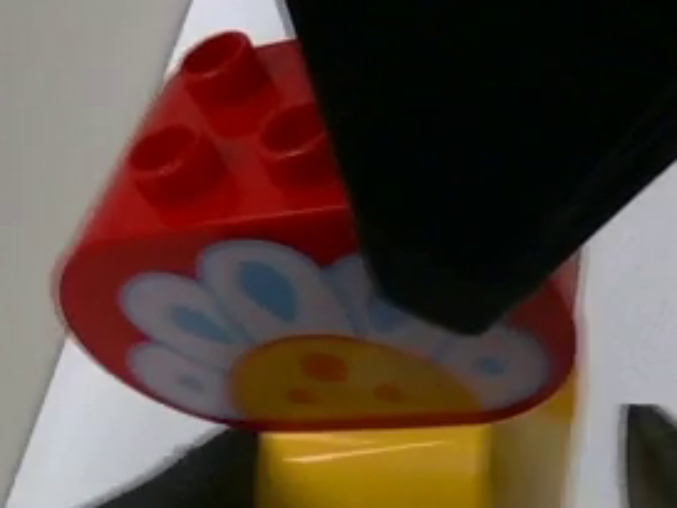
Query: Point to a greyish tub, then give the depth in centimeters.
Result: I can't see the greyish tub here.
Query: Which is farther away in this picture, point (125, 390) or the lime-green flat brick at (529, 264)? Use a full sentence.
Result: I'd need a view that shows the lime-green flat brick, and this one doesn't.
Query: What's the distance to point (239, 283) from the camera position? (Unit: centimeters) Tell me briefly.
Result: 11 centimetres, roughly.
